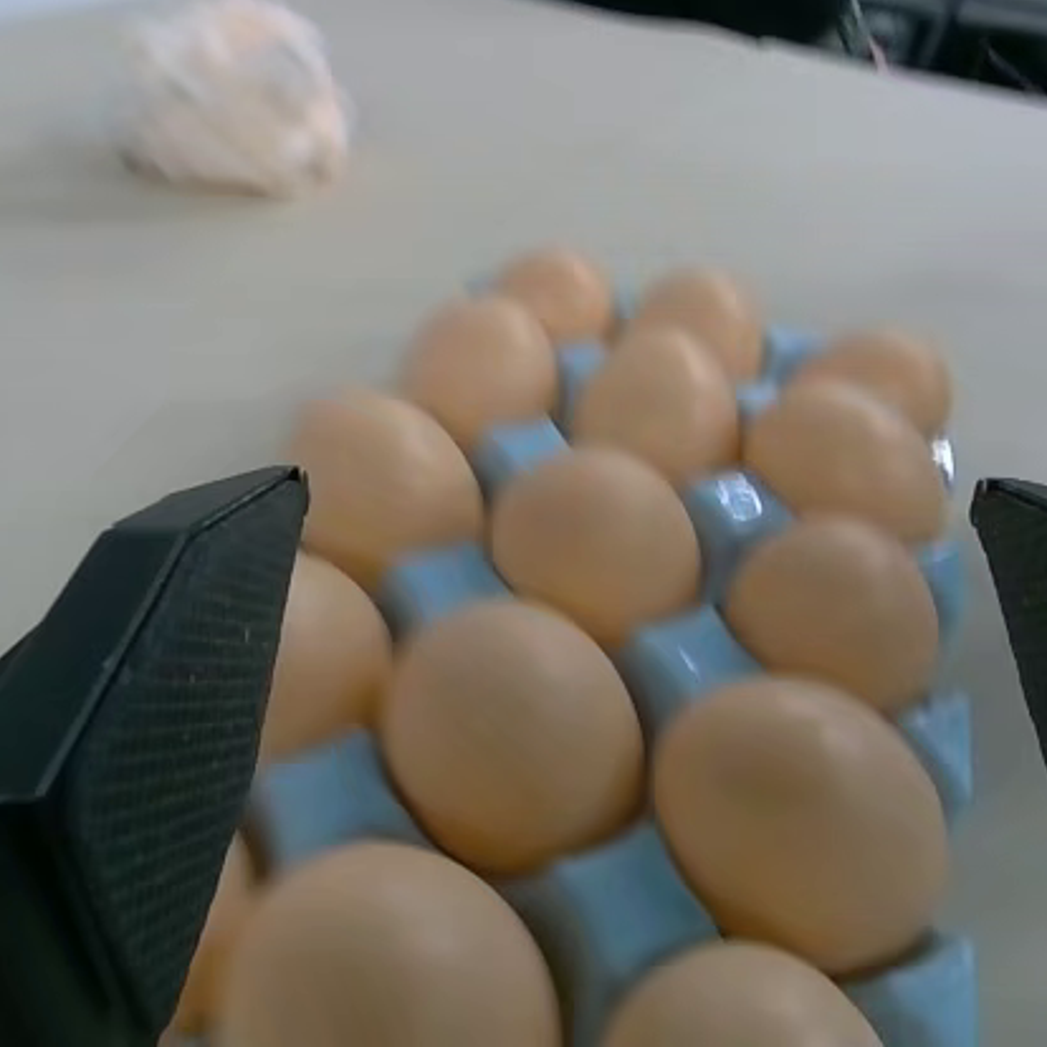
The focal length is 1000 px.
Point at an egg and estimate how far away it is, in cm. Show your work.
Location: (802, 820)
Endpoints: (699, 895), (912, 753)
Size in pixels = sqrt((912 - 699)^2 + (895 - 753)^2) = 256 px
Real size ≈ 3.7 cm
Depth = focal length * real size / size in pixels = 1000 * 3.7 / 256 = 14.5 cm
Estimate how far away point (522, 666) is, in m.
0.15
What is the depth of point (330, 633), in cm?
16.5
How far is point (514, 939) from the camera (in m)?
0.13
